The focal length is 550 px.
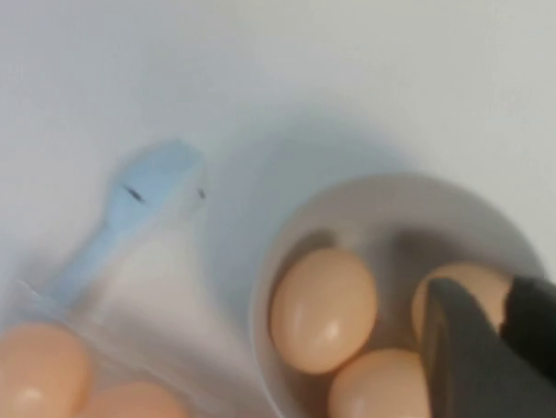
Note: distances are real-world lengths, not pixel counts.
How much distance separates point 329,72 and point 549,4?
127 millimetres

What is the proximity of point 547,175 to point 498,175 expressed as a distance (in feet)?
0.078

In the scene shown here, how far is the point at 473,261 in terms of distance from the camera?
25.0 cm

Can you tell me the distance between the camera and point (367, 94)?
299 mm

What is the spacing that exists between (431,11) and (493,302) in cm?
17.0

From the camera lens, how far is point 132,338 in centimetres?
26.6

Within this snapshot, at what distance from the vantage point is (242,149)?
0.292m

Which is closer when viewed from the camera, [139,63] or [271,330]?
[271,330]

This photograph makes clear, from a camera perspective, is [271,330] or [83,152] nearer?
[271,330]

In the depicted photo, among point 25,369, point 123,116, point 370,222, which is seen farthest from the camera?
point 123,116

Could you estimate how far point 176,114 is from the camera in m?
0.298

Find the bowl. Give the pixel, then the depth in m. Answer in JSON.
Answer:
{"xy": [262, 298], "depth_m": 0.239}

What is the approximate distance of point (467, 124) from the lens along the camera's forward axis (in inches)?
11.48

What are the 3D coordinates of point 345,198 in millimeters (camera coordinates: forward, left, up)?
(244, -30, 4)

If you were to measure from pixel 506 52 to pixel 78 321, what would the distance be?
261mm

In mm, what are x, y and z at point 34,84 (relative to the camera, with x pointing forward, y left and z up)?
(306, 134, 68)

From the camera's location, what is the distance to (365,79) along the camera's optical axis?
0.301 meters

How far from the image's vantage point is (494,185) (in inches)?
11.07
